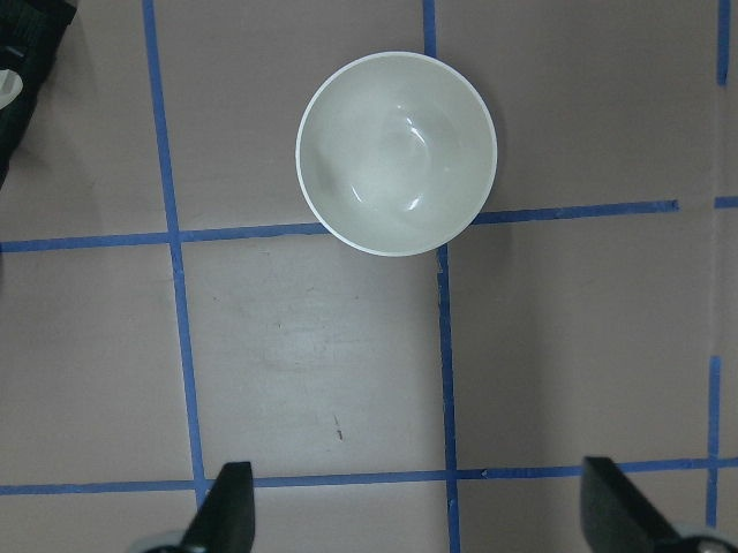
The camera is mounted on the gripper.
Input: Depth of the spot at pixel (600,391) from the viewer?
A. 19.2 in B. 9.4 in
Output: A
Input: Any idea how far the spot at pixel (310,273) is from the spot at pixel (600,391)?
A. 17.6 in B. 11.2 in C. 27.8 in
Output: B
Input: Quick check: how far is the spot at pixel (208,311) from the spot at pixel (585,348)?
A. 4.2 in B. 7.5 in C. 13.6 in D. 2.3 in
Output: C
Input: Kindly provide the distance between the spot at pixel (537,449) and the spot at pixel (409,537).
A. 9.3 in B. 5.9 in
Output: B
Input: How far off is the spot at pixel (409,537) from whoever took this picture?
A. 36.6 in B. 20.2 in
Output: B
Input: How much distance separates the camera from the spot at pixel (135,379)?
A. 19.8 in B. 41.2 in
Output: A
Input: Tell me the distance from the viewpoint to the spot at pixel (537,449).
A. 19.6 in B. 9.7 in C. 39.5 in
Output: A
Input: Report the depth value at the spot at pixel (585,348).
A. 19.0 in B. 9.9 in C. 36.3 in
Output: A
